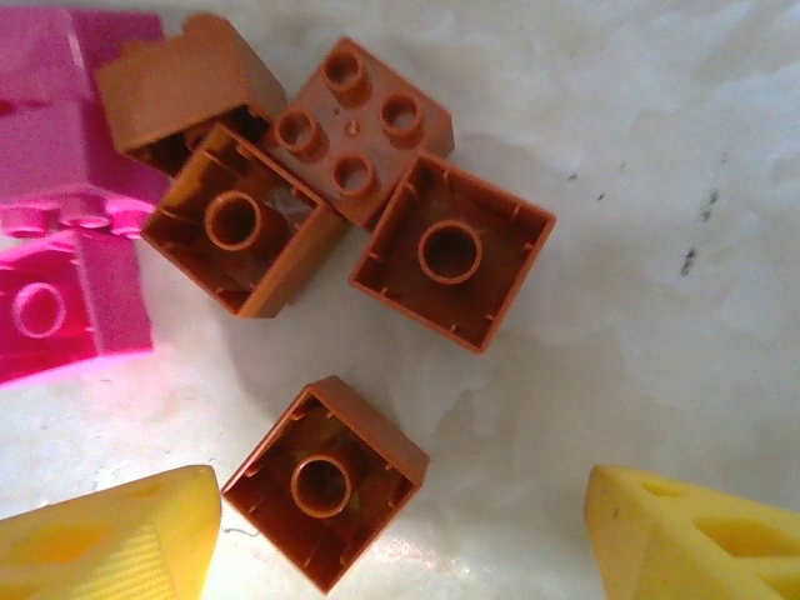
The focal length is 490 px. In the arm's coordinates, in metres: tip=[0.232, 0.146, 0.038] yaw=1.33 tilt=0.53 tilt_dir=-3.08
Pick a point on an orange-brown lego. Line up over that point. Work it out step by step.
Orange-brown lego: at (323, 484)
Where the gripper would land: (408, 481)
Gap right in the image ≈ -0.021 m
Gap up in the image ≈ -0.005 m
Image right, in the arm's axes = (cos(yaw), sin(yaw)) = (cos(1.33), sin(1.33)) = (0.238, 0.971)
Image up, in the arm's axes = (-sin(yaw), cos(yaw)) = (-0.971, 0.238)
Move = gap right × image right + gap up × image up = -0.021 × (0.238, 0.971) + (-0.005) × (-0.971, 0.238) = (0.000, -0.022) m
Goal = tip + move = (0.232, 0.146) + (0.000, -0.022) = (0.232, 0.124) m
Length of the move = √(0.000² + (-0.022)²) = 0.022 m
Lined up before the move (within 0.02 m)? 0.022 ≥ 0.02, so no
